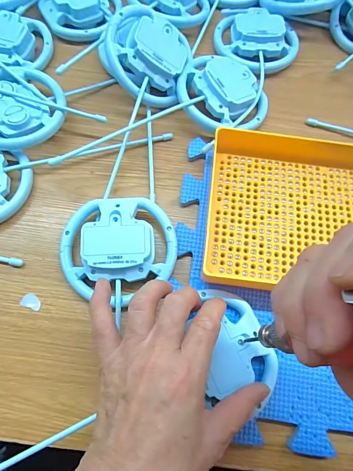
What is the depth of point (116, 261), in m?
0.270
